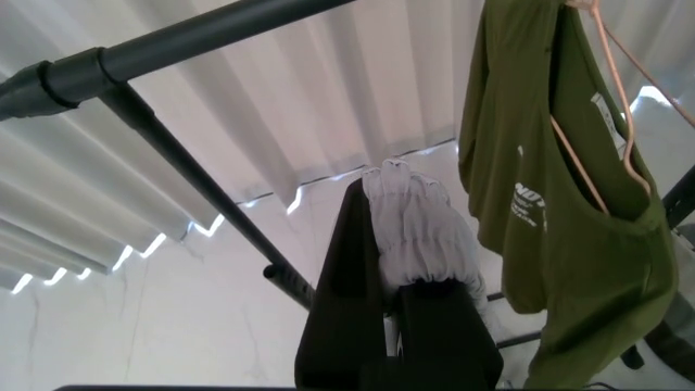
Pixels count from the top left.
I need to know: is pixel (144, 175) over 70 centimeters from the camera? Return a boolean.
true
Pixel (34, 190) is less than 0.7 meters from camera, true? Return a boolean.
false
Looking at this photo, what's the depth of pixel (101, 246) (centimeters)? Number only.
157.1
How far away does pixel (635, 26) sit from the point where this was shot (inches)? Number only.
46.1
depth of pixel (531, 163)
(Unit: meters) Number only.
0.454
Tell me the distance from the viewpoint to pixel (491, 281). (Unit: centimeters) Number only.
117.6
